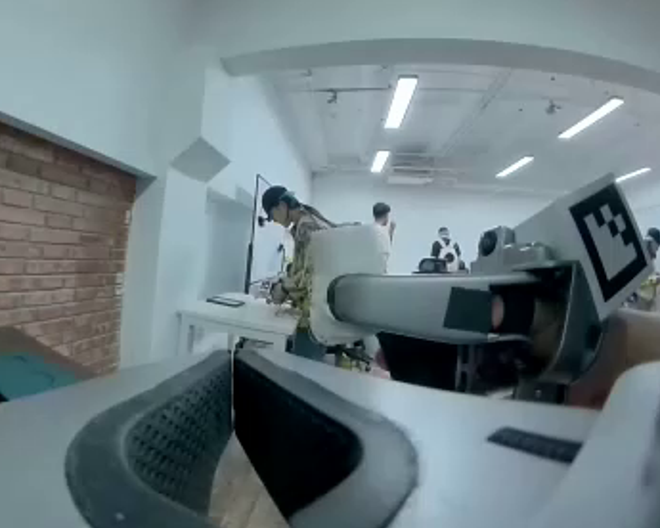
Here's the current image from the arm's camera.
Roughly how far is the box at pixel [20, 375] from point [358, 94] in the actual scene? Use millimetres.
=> about 3897 mm
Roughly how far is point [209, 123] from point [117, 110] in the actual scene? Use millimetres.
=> about 467 mm
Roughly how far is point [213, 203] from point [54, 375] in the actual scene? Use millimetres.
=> about 1606 mm
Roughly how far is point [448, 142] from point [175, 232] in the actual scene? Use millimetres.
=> about 4976 mm
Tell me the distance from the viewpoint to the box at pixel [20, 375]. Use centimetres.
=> about 33.9 cm
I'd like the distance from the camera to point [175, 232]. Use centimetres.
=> about 126.8 cm
